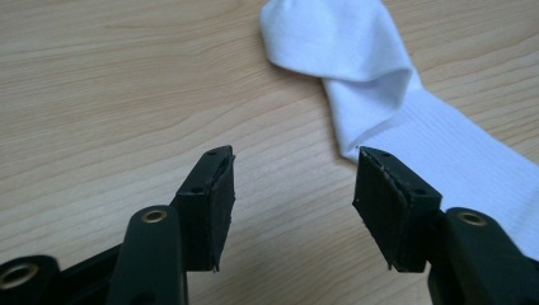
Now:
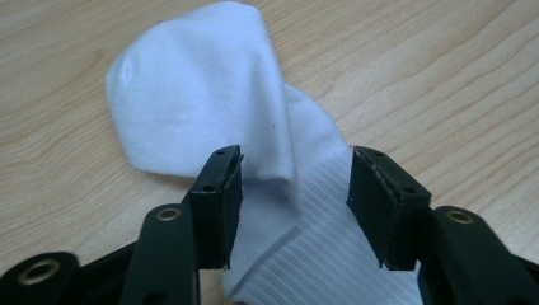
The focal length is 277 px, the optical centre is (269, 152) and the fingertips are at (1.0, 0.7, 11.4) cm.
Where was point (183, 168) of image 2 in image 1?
[316, 70]
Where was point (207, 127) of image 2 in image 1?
[337, 47]
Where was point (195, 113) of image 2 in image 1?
[329, 37]
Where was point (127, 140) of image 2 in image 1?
[279, 45]
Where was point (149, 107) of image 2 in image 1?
[300, 27]
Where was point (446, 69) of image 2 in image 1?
[494, 59]
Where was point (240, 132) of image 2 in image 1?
[362, 53]
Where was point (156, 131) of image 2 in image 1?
[300, 44]
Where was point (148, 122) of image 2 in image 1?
[296, 36]
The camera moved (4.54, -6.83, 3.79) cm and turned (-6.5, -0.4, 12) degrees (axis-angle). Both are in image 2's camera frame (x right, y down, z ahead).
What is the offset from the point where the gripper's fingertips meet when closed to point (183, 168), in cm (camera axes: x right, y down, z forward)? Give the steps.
Same point in image 1: (316, 70)
Lens distortion: small
With the camera's turn undone = (316, 70) rotated by (6.5, 0.4, -12) degrees = (298, 26)
Shift in y = 26 - 168 = -142 px
Pixels from centre = 26 - 152 = -126 px
Depth = (focal length · move down - pixels from centre · move ahead) / shift = (277 · (-6.83) - (-126) · 3.79) / (-142) = (-1891.91 - (-477.54)) / (-142) = -1414.37 / (-142) = 10.0 cm
Right of the camera = (x - centre x) · depth / focal length = (183 - 269) · 10.0 / 277 = -3.1 cm
Down from the camera = (y - centre y) · depth / focal length = (168 - 152) · 10.0 / 277 = 0.6 cm
From the fingertips = (right, down, depth) - fingertips = (-3.1, 0.6, 10.0) - (1.0, 0.7, 11.4) = (-4.1, -0.1, -1.4) cm
Between the fingers? maybe
